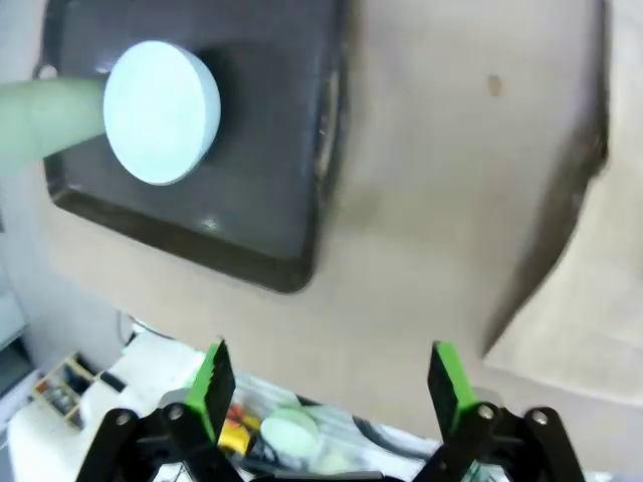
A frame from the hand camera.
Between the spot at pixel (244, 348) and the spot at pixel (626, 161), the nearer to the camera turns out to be the spot at pixel (626, 161).
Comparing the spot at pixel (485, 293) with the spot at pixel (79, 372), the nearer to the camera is the spot at pixel (485, 293).
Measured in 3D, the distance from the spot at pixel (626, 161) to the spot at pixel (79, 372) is 3.489 meters.
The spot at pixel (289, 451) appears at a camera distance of 0.635 meters.
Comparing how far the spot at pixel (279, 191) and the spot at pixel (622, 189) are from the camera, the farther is the spot at pixel (279, 191).
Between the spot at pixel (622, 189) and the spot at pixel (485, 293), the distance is 0.138 meters.
